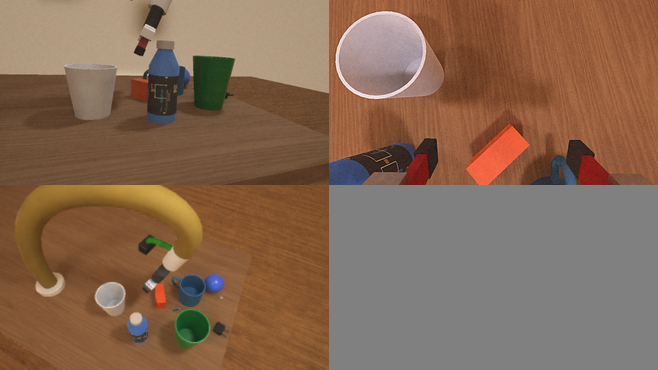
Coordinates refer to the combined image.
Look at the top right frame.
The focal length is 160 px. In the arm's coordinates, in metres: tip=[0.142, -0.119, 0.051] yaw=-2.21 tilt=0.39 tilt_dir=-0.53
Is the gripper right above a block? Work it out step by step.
Block: at (496, 155)
Where the gripper would land: (501, 138)
Error right in the picture ~ -0.005 m
Error up in the picture ~ -0.019 m
Picture right, in the arm's axes = (cos(yaw), sin(yaw)) = (cos(-2.21), sin(-2.21)) = (-0.597, -0.803)
Picture up, in the arm's axes = (-sin(yaw), cos(yaw)) = (0.803, -0.597)
Move = error right * picture right + error up * picture up = -0.005 * (-0.597, -0.803) + (-0.019) * (0.803, -0.597) = (-0.012, 0.015) m
Target = tip + move = (0.142, -0.119) + (-0.012, 0.015) = (0.130, -0.104) m
Length of the move = sqrt((-0.012)**2 + 0.015**2) = 0.019 m
Lined up (within 0.02 m)? 0.019 < 0.02, so yes
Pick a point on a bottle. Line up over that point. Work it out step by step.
Bottle: at (370, 164)
Where the gripper would land: (501, 138)
Error right in the picture ~ -0.122 m
Error up in the picture ~ -0.021 m
Picture right, in the arm's axes = (cos(yaw), sin(yaw)) = (cos(-2.21), sin(-2.21)) = (-0.597, -0.803)
Picture up, in the arm's axes = (-sin(yaw), cos(yaw)) = (0.803, -0.597)
Move = error right * picture right + error up * picture up = -0.122 * (-0.597, -0.803) + (-0.021) * (0.803, -0.597) = (0.056, 0.111) m
Target = tip + move = (0.142, -0.119) + (0.056, 0.111) = (0.198, -0.008) m
Length of the move = sqrt(0.056**2 + 0.111**2) = 0.124 m
Lined up before the move (within 0.02 m)? 0.124 >= 0.02, so no
